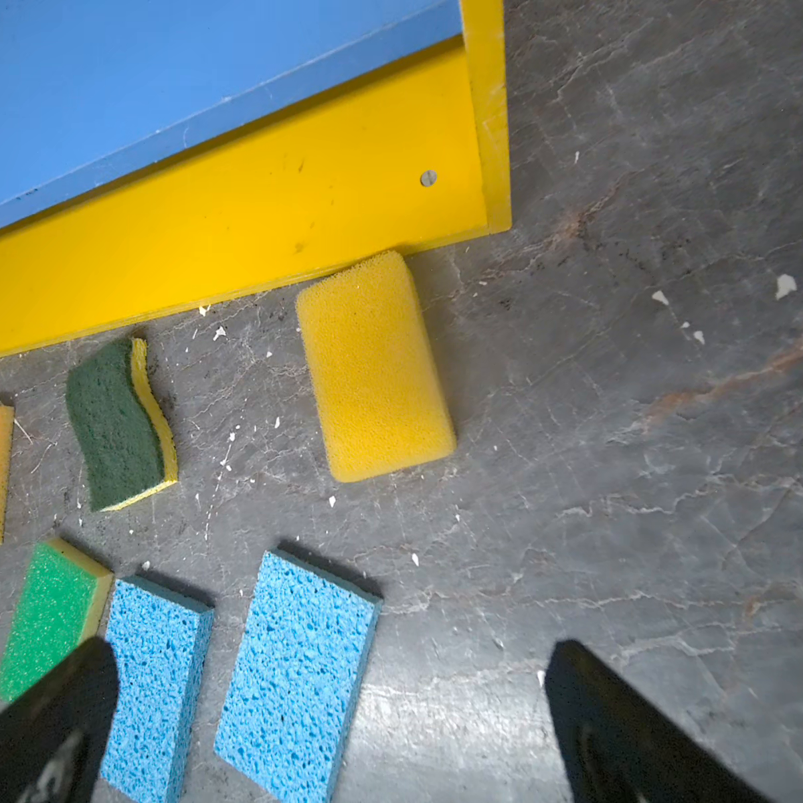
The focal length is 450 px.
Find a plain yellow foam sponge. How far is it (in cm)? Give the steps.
Pixel: (382, 405)
Edge pixels: (343, 271), (397, 469)
Size in pixels = √((397 - 343)² + (469 - 271)²) = 205 px
True size ≈ 11.3 cm
Distance = focal length · true size / size in pixels = 450 · 11.3 / 205 = 24.8 cm
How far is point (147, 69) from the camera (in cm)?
17.8
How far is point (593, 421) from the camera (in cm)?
23.1
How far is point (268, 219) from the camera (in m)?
0.310
